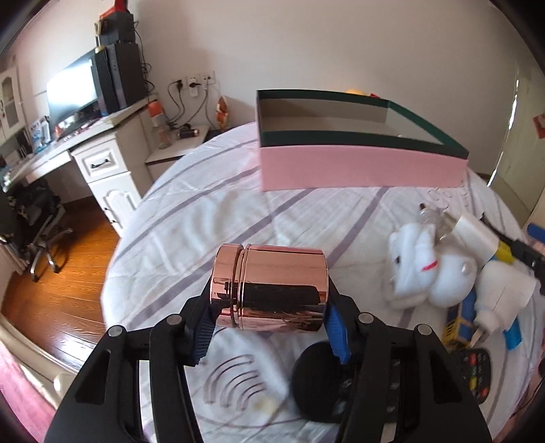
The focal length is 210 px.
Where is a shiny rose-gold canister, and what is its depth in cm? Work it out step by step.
Position in the image: (262, 288)
Endpoints: (210, 285), (327, 291)
Span in pixels = √((327 − 210)² + (291 − 285)²) = 117 px
Physical span ≈ 5.4 cm
Depth = focal length × physical span / span in pixels = 210 × 5.4 / 117 = 9.7 cm
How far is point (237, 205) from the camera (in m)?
0.183
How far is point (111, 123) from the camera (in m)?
0.595
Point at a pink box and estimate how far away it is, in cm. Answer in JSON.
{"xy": [318, 139], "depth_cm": 16.9}
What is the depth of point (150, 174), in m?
0.963
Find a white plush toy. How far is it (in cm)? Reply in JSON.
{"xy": [422, 271], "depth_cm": 8.9}
